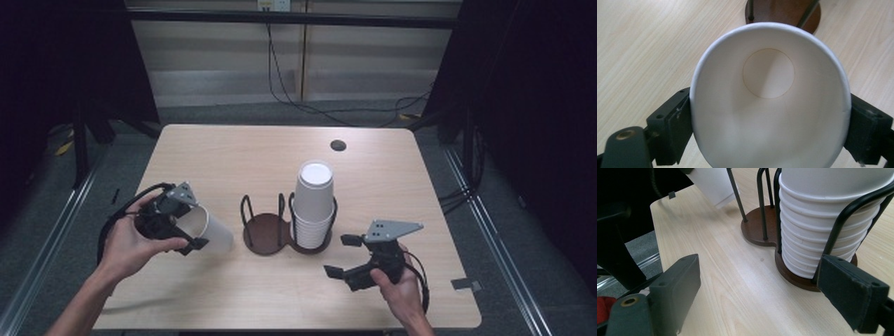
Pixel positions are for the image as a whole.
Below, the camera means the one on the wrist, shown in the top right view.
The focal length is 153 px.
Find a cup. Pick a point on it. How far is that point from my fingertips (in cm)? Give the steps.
Where the fingertips would meet: at (758, 94), depth ~ 11.4 cm
Cup: at (770, 101), depth ~ 13.8 cm
Forward = object depth - fingertip depth = 13.8 - 11.4 = 2.4 cm
Right of the fingertips ~ 1.3 cm
Down from the fingertips ~ 0.9 cm
Total distance = sqrt(forward**2 + right**2 + down**2) = sqrt(2.4**2 + 1.3**2 + 0.9**2) = 2.9 cm
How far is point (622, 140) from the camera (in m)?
0.057
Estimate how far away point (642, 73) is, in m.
0.224
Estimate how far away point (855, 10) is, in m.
0.221
